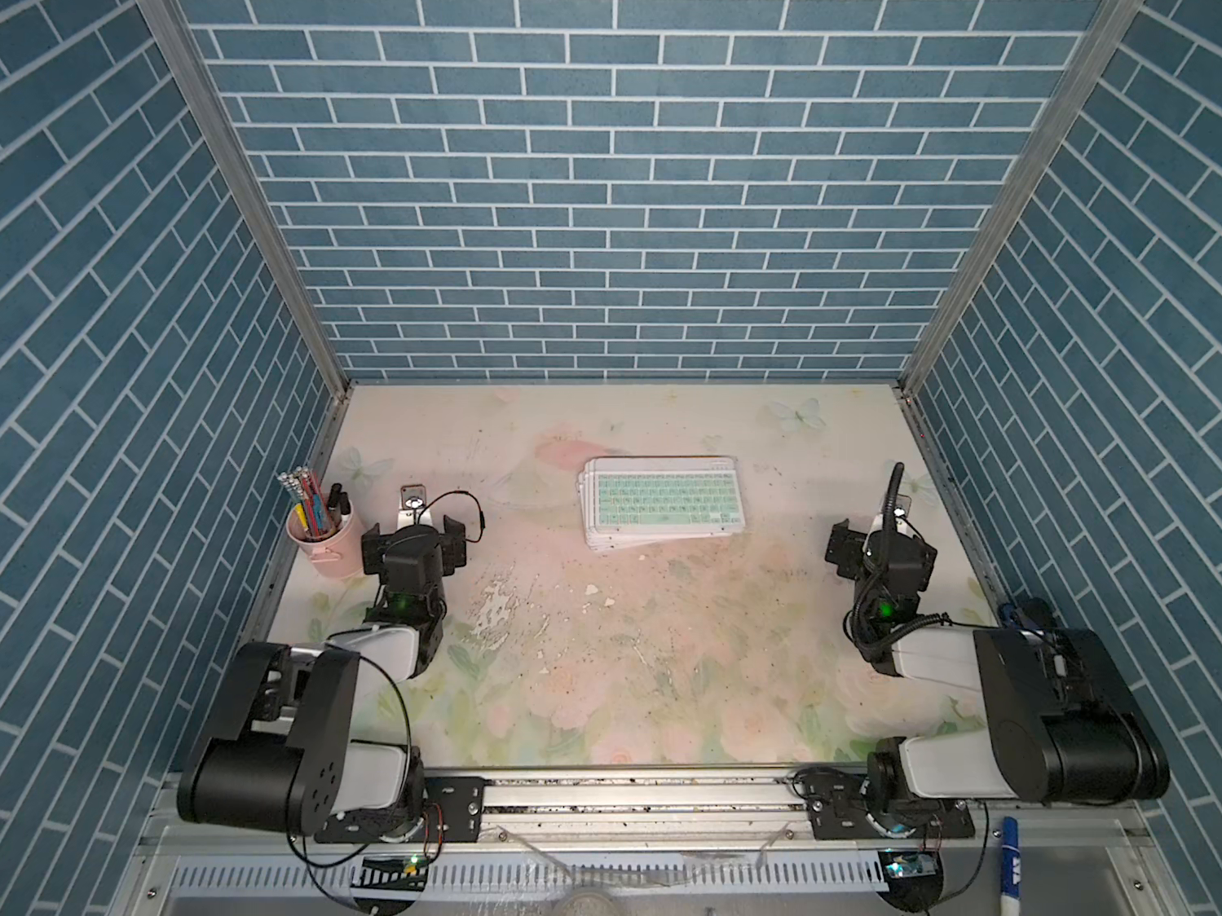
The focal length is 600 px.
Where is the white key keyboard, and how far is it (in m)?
(597, 542), 0.986 m
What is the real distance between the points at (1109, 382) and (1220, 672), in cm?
35.6
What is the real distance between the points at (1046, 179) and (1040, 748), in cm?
85.4
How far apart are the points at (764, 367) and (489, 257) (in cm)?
60.0
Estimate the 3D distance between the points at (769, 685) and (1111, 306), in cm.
68.1
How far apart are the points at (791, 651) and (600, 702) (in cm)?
29.3
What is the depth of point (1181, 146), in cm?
69.0
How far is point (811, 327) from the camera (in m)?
1.18
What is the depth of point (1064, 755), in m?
0.43
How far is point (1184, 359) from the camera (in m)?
0.69
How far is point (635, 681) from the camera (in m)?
0.86
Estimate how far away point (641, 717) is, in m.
0.83
